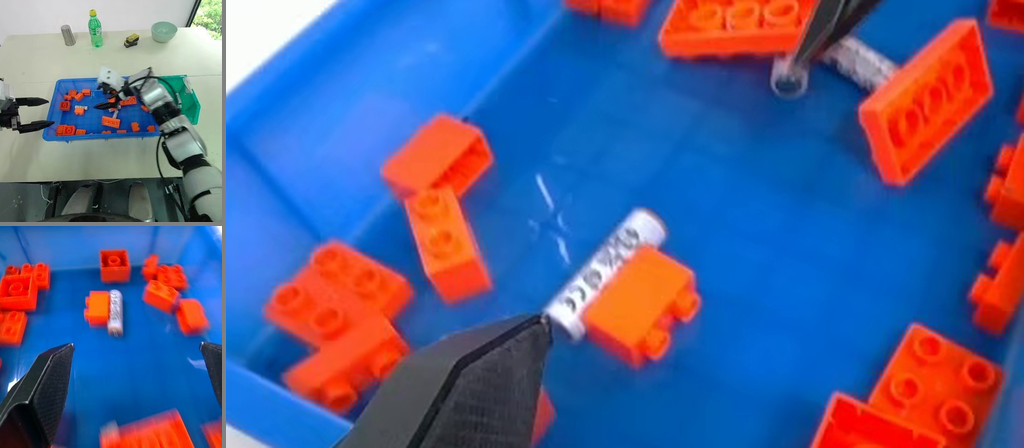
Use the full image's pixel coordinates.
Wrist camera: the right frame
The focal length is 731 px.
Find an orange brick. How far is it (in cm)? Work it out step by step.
Position in the image: (923, 98)
Edge pixels: (900, 69), (957, 133)
Apparent size = √((957 - 900)² + (133 - 69)²) = 86 px
Real size ≈ 3.1 cm
Depth = focal length × real size / apparent size = 731 × 3.1 / 86 = 26.3 cm
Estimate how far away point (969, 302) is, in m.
0.225
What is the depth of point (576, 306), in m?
0.208
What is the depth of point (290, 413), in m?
0.145
